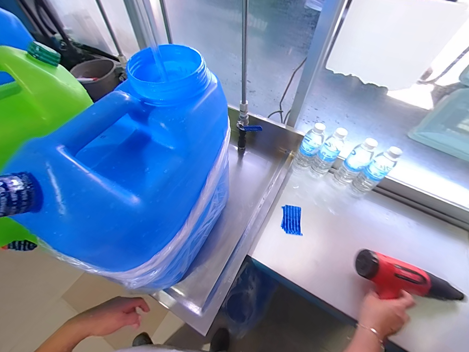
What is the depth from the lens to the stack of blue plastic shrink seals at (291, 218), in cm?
64.6
